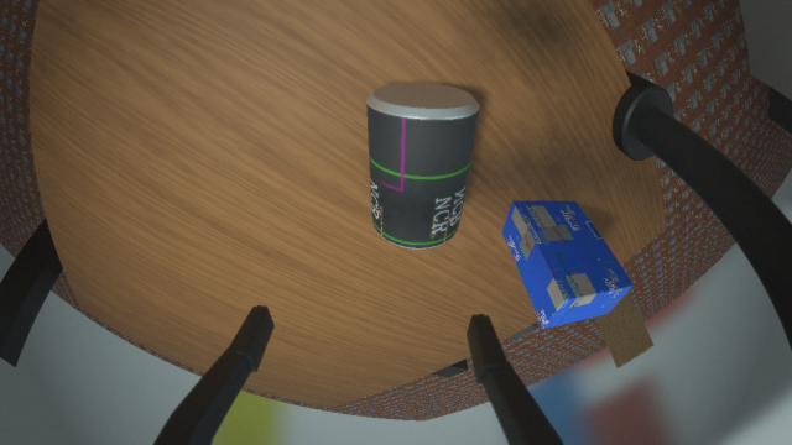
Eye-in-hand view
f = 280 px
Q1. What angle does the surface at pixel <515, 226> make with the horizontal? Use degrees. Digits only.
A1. 90

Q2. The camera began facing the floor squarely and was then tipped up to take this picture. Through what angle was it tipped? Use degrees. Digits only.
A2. 41

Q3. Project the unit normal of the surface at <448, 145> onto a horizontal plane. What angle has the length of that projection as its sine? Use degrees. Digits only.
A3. 17

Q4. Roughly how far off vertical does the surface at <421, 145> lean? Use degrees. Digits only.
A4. 81

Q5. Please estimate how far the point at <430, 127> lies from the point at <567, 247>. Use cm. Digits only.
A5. 18

